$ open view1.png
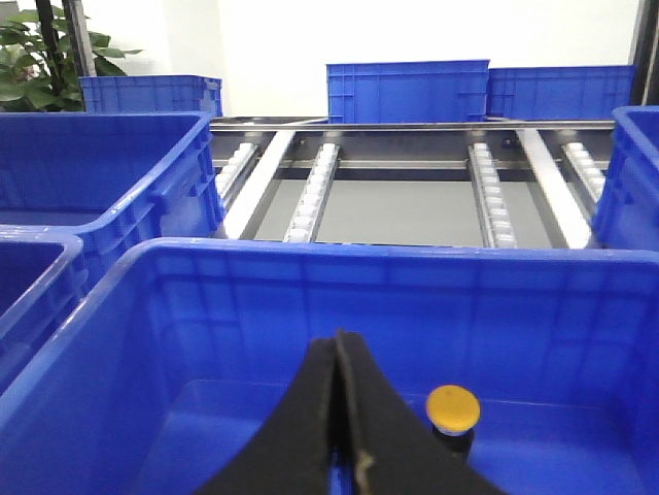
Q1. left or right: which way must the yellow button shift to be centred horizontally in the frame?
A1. left

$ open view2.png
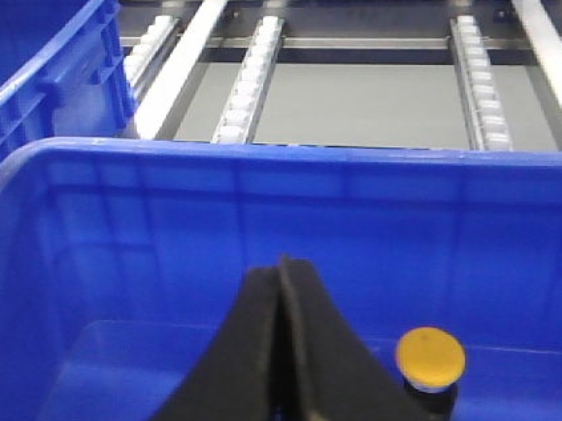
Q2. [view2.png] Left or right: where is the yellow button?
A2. right

